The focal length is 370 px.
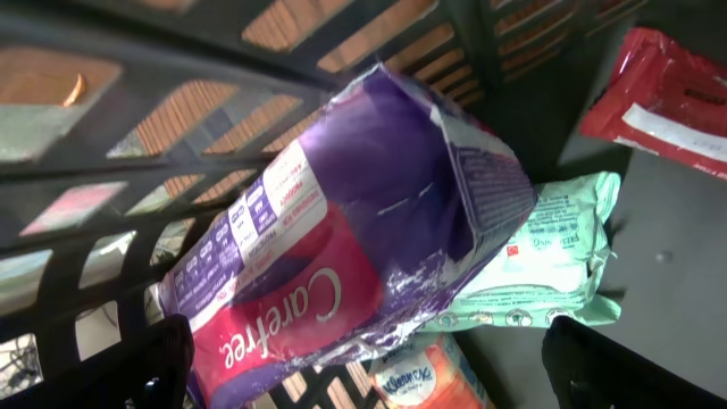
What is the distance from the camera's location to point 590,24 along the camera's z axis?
0.15m

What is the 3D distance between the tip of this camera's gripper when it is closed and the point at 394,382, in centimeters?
13.9

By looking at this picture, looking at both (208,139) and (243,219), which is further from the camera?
(243,219)

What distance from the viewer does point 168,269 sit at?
5.50 inches

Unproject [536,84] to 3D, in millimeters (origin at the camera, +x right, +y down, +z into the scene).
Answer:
(85, -60, 184)

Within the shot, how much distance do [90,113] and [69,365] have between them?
0.338 ft

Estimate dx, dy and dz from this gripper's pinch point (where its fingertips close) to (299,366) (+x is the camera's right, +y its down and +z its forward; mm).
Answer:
(-18, 12, 9)

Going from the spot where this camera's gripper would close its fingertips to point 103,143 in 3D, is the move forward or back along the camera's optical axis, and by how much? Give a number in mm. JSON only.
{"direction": "back", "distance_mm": 36}

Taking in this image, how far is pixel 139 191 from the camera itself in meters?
0.09

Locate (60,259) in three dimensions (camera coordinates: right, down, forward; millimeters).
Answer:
(-82, 14, 97)

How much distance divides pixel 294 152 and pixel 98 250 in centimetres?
6.7

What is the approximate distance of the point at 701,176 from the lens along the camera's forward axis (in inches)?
6.74

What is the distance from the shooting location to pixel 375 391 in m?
0.23

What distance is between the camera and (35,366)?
4.15 inches

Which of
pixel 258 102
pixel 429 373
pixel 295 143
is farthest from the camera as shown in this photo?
pixel 429 373

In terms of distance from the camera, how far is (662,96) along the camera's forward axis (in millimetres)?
153

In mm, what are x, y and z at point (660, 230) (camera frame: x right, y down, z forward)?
(146, 12, 181)

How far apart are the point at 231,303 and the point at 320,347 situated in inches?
1.24

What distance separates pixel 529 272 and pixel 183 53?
17.6 centimetres

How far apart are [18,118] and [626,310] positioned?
24.4cm

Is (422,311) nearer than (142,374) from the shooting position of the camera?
No

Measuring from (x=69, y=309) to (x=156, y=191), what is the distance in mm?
54

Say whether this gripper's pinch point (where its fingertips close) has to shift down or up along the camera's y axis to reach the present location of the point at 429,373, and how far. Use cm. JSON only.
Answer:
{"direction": "down", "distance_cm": 6.1}

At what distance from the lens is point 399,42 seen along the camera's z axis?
3.16 inches

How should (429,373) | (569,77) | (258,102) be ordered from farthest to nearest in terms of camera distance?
(429,373) → (569,77) → (258,102)

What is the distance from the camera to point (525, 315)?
186 millimetres

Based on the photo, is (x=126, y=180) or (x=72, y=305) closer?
(x=126, y=180)
